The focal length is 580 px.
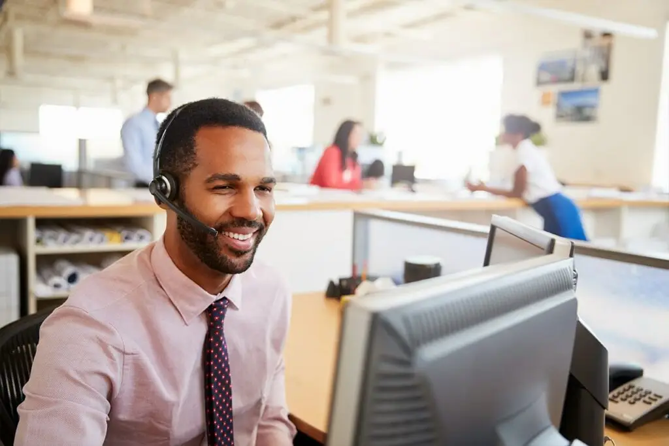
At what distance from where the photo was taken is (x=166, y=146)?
3.18 feet

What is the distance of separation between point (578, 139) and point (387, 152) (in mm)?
3041

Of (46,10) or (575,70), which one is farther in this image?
(46,10)

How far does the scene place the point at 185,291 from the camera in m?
0.95

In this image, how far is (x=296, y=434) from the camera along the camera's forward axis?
3.91 feet

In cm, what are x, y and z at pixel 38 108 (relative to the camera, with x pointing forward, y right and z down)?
(1438, -739, -284)

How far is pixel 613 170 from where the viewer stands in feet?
18.2

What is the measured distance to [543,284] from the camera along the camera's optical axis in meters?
0.61

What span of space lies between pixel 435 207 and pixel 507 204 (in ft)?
1.77

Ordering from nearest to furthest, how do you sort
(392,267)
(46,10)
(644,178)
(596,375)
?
(596,375) → (392,267) → (644,178) → (46,10)

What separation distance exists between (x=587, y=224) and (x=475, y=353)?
4067mm

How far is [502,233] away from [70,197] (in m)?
2.21

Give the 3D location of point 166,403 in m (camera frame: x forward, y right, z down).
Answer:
(0.91, -0.26, 0.28)

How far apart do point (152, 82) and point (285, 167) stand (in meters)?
4.53

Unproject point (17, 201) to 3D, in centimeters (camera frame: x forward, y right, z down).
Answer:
(246, -135, -9)

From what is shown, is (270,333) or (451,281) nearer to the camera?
(451,281)

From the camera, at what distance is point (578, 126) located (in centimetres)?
583

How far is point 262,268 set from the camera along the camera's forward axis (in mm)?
1180

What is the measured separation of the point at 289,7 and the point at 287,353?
650 cm

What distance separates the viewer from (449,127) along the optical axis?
26.5 ft

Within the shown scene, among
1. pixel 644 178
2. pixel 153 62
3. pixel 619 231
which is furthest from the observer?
pixel 153 62

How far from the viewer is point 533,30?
20.8 ft
